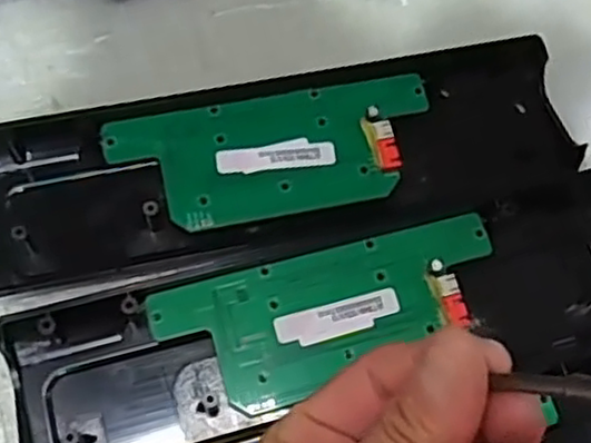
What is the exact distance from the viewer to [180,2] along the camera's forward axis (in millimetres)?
356

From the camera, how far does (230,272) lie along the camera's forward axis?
304mm

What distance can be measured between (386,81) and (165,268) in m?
0.125

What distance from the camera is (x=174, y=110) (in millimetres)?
327

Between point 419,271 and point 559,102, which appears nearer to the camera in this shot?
point 419,271

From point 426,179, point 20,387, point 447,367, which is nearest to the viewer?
point 447,367

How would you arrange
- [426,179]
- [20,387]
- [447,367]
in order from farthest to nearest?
[426,179] → [20,387] → [447,367]

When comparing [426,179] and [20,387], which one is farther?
[426,179]

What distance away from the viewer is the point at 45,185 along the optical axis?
314 millimetres

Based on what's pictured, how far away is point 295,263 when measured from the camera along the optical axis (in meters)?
0.308

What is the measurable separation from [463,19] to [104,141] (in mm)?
175

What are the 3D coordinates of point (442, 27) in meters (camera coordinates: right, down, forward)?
(0.068, -0.090, 0.359)

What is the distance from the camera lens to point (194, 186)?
31.5 cm

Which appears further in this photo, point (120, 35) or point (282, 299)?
point (120, 35)

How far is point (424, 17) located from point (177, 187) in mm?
144

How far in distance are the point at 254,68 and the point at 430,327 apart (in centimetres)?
13.7

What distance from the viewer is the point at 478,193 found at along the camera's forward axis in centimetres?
32.8

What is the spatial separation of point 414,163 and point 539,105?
0.203ft

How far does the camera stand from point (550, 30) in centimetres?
36.4

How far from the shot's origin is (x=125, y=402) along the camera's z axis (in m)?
0.291

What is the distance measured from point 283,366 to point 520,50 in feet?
0.571

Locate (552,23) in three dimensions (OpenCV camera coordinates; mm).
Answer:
(121, -93, 366)

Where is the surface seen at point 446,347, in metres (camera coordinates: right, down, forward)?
(0.031, 0.026, 0.159)
